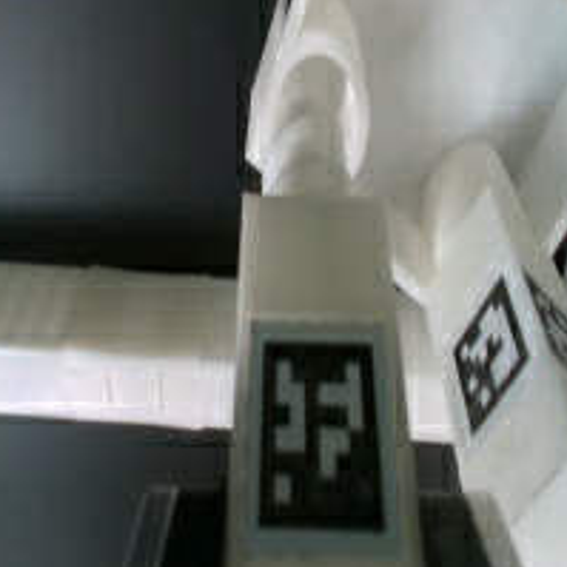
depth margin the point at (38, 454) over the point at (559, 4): 8.4 cm
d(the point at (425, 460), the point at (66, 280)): 17.7 cm
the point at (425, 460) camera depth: 23.2 cm
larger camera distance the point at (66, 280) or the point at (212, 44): the point at (66, 280)
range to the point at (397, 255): 16.2 cm
